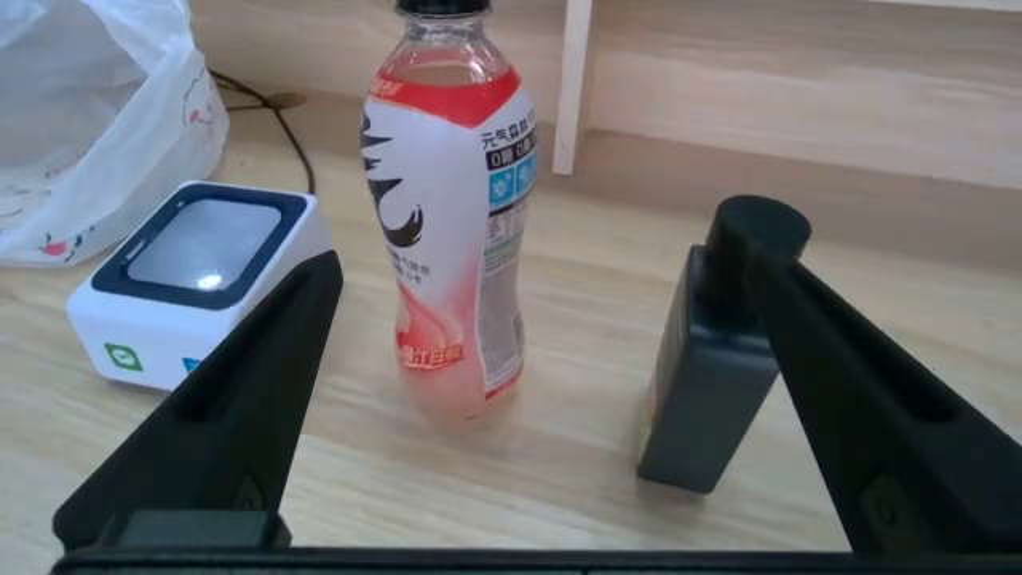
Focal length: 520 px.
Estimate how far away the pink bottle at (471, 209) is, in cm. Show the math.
Physical span ≈ 5.6 cm
Opposite edges: (376, 209), (526, 209)
Span in pixels = 526 − 376 = 150 px
Depth = focal length × physical span / span in pixels = 520 × 5.6 / 150 = 19.4 cm
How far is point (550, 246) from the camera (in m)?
0.401
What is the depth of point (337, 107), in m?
0.571
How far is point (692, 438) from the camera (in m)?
0.224
